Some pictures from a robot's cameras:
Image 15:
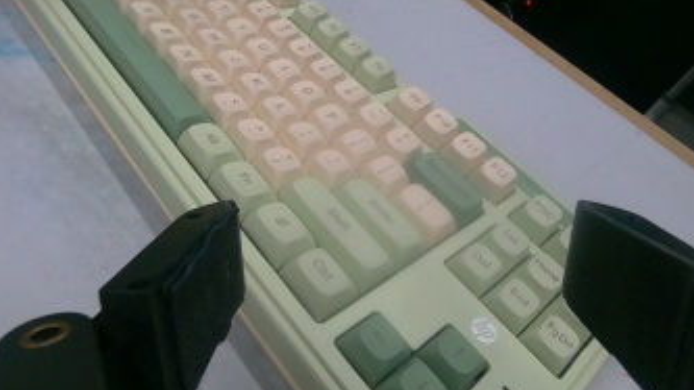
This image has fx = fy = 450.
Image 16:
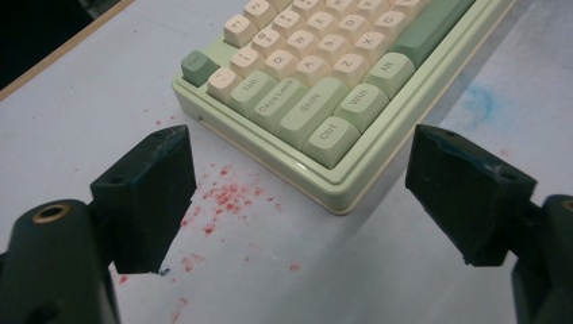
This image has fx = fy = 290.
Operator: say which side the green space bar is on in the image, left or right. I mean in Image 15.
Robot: Left.
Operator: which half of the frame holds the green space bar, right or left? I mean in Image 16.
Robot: Right.
